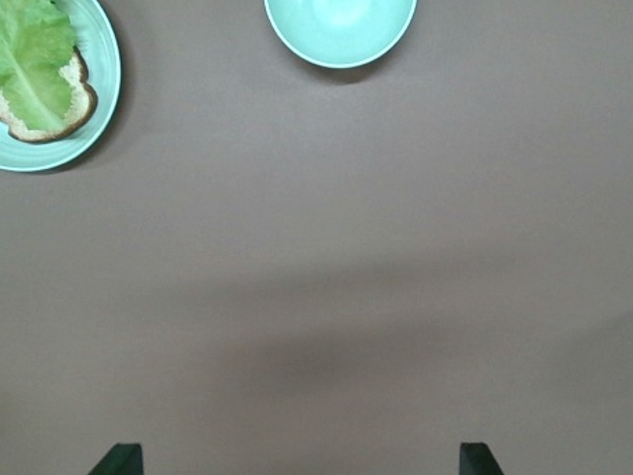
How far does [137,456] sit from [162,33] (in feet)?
1.547

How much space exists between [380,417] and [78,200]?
39.2 centimetres

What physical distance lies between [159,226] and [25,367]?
0.218 m

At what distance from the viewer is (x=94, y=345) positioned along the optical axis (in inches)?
22.75

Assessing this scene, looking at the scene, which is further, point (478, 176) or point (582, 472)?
point (582, 472)

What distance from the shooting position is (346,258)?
556 millimetres

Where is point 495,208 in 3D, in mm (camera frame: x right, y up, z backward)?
(183, 30, -543)

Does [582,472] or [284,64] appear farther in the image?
[582,472]

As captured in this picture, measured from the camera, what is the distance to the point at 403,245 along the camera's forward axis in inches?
21.72

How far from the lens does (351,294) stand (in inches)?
22.07

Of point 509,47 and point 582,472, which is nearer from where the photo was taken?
point 509,47

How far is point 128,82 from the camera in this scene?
538 millimetres

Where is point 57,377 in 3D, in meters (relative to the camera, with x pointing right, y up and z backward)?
(-0.280, -0.152, -0.584)

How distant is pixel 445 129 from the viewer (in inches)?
21.02

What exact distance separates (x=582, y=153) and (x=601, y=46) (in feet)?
0.341

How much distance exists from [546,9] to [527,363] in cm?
36.1

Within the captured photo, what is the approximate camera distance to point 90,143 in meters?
0.529

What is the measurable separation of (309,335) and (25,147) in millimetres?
341

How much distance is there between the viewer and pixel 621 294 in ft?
1.811

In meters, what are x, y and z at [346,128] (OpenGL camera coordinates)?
(0.031, 0.109, -0.537)

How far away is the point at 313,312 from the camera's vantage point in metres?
0.565
